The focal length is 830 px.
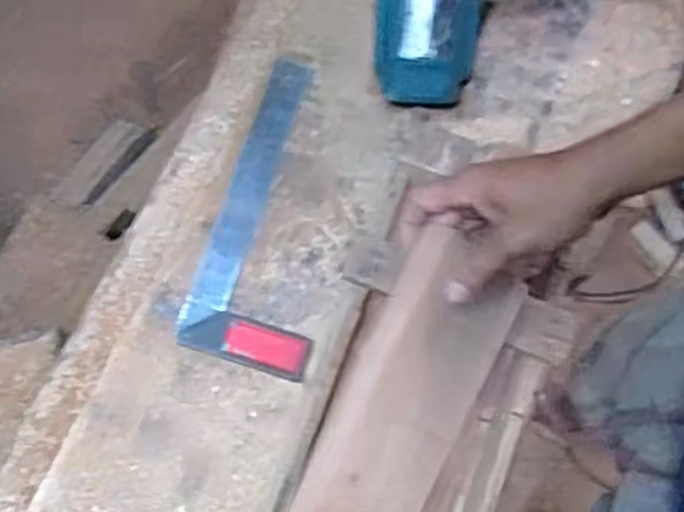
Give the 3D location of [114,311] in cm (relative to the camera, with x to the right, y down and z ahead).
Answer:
(-21.7, 5.3, 77.4)

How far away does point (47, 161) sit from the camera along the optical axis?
171.7 cm

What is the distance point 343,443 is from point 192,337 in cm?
24.4

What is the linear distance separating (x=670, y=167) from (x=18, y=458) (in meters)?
0.58

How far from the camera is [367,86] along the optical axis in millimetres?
846

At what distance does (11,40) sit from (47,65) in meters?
0.09

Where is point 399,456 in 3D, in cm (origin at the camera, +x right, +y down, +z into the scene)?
(4.0, 14.5, 59.2)

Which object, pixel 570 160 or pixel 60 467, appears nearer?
pixel 570 160

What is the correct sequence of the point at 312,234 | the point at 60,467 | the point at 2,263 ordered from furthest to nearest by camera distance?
the point at 2,263
the point at 312,234
the point at 60,467

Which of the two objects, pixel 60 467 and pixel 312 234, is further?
pixel 312 234

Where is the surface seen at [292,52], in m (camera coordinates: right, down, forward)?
(-0.052, -0.201, 0.851)

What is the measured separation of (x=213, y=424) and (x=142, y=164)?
2.199 feet

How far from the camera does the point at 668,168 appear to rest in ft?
1.70

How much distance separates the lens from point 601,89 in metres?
0.87

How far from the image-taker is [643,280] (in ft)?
4.94

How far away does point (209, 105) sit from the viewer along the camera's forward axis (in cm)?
84.3

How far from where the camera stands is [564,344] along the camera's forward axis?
2.251 feet

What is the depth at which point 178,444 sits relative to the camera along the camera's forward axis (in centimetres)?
73.1

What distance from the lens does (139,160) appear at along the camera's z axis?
4.362 ft

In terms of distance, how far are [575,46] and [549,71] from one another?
0.130ft

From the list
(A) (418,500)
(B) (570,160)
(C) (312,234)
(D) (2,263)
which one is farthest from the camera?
(D) (2,263)

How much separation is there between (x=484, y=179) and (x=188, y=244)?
1.078 ft

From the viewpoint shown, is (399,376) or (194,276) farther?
(194,276)
